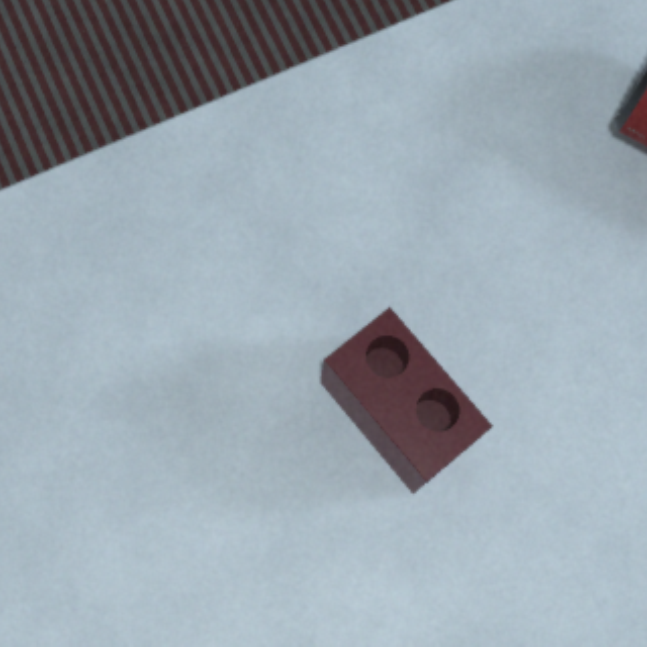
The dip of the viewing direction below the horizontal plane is 76 degrees.
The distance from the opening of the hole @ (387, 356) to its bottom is 3.0 cm.
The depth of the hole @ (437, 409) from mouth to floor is 3.4 cm.
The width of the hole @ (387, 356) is 2.2 cm.
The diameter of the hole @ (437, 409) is 2.2 cm.
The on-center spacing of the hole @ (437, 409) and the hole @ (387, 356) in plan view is 3.7 cm.
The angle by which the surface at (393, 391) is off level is 0 degrees.
